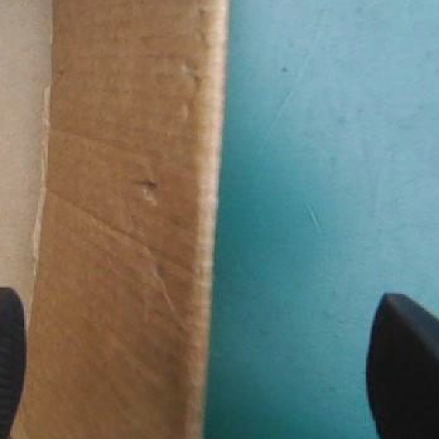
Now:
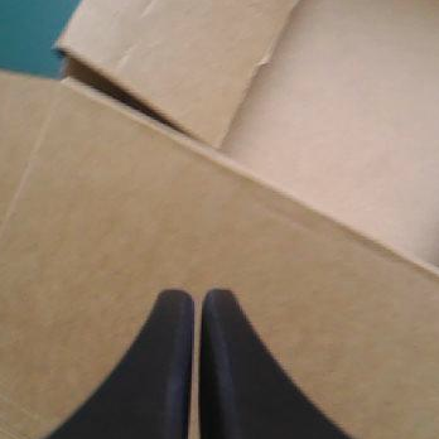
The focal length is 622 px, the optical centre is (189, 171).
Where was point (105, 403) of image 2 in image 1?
on the gripper
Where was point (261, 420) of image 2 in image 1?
on the gripper
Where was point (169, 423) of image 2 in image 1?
on the gripper
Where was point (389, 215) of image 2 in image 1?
out of view
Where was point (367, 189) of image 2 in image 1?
out of view
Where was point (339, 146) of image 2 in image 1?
out of view
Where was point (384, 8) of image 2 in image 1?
out of view
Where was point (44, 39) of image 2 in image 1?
out of view
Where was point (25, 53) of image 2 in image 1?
out of view
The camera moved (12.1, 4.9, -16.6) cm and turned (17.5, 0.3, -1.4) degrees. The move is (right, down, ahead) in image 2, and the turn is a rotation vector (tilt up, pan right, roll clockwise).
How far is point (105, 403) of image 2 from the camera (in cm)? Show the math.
Same point in image 1: it moves with the camera, so can't triangulate
Depth by eye ≈ 8.0 cm
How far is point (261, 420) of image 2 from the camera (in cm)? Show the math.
Same point in image 1: it moves with the camera, so can't triangulate
Depth by eye ≈ 7.6 cm
